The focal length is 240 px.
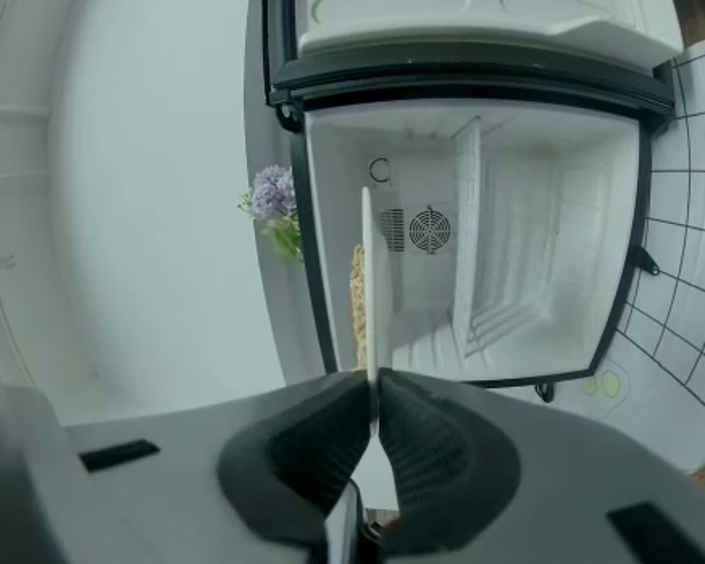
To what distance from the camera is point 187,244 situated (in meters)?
0.624

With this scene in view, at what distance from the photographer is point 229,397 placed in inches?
31.65

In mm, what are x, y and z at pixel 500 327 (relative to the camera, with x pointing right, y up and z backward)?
(278, -93, -412)

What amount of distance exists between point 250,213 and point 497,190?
16.80 inches

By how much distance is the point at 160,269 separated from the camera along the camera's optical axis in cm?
68.5

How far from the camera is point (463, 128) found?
26.8cm

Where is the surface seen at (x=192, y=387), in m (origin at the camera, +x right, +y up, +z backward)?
(-0.620, -0.417, -0.845)

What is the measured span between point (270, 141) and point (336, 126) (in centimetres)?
42.8

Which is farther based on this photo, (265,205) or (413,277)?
(413,277)

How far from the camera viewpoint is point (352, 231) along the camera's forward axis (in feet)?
1.257

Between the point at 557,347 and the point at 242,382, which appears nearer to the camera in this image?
the point at 557,347

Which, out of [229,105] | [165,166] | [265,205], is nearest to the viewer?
[265,205]

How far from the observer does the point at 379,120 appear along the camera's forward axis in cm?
24.4

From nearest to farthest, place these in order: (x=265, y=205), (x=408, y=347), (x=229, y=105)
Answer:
(x=265, y=205) < (x=408, y=347) < (x=229, y=105)

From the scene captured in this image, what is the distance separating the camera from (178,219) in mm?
606

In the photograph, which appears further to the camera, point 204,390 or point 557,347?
point 204,390

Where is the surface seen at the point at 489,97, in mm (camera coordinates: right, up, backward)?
(133, 181, -177)

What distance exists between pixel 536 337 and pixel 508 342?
55 millimetres

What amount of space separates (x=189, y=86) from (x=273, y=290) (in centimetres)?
60.8

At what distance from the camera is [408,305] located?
1.716 feet

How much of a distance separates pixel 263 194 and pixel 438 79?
0.243 m

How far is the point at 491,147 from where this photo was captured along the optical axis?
35.4 centimetres

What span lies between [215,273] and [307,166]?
506 mm
